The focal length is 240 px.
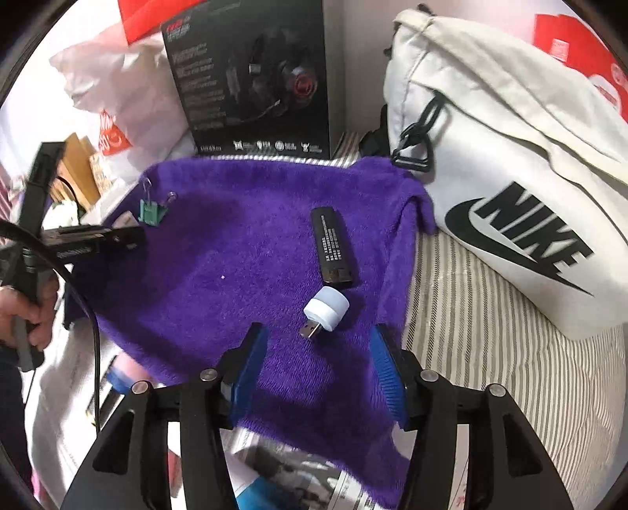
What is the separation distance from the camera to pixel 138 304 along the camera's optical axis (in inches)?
6.93

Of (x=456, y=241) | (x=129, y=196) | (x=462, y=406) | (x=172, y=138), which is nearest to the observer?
(x=462, y=406)

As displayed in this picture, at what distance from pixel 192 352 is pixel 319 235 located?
0.442 ft

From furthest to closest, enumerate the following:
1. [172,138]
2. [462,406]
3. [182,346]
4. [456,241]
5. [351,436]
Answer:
[172,138], [456,241], [182,346], [351,436], [462,406]

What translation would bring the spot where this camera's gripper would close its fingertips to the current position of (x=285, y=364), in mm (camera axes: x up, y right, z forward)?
(-27, -23, 17)

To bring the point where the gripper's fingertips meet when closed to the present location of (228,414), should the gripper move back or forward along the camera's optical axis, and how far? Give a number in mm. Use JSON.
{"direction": "back", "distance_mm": 68}

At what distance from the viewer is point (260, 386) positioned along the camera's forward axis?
0.454 feet

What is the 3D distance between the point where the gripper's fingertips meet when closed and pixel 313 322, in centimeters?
2.0

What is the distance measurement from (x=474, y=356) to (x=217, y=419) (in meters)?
0.167

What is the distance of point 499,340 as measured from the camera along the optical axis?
0.145m

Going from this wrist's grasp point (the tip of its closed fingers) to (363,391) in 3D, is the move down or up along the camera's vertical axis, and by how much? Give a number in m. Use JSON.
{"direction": "down", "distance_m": 0.039}

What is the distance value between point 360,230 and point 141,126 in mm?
323

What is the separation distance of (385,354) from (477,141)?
146 mm

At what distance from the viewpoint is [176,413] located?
0.061m

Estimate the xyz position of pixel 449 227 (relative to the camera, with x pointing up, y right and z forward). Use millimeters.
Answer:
(33, 110, 181)

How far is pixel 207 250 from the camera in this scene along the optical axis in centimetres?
20.4

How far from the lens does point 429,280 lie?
18.0cm

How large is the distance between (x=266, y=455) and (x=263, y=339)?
87 mm

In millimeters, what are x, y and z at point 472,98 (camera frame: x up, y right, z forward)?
(117, 107, 112)

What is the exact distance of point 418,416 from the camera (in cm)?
6.1

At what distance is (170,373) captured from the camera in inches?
4.46

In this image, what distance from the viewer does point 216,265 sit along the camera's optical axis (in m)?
0.194

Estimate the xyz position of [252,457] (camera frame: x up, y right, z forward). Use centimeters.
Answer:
(-12.2, -4.2, 11.5)

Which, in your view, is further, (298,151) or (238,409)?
(298,151)

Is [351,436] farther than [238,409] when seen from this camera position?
Yes

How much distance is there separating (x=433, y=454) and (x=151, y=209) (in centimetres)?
31.1

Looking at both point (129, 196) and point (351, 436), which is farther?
point (129, 196)
